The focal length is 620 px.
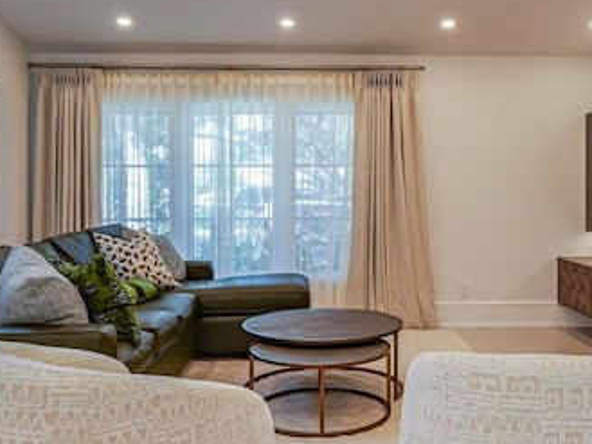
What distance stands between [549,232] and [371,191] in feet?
5.65

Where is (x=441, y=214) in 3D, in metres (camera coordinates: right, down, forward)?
(1.35, -0.07, 5.58)

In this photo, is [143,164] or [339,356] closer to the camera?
[339,356]

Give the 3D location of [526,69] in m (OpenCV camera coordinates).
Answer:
(2.14, -1.41, 5.52)

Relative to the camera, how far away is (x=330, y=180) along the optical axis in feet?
18.4

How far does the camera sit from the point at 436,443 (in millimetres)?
1553

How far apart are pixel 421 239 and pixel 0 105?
365cm

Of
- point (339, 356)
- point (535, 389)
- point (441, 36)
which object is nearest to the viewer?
point (535, 389)

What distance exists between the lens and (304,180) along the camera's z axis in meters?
5.64

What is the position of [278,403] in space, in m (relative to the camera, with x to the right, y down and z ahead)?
(-0.09, 1.05, 3.61)

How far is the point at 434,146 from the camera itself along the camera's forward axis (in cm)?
558

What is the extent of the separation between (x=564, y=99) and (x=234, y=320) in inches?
141

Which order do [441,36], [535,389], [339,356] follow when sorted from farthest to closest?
[441,36]
[339,356]
[535,389]

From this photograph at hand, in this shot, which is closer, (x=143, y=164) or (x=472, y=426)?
(x=472, y=426)

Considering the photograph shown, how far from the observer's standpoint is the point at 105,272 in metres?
3.26

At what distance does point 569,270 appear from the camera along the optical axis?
17.0 ft

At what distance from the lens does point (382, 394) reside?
3.68 m

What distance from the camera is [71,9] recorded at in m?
5.01

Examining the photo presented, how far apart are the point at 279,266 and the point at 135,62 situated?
7.39 feet

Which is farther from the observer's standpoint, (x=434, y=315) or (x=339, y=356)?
(x=434, y=315)

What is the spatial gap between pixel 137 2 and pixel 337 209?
92.1 inches

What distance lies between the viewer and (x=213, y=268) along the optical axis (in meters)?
5.46

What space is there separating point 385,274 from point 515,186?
4.82 ft
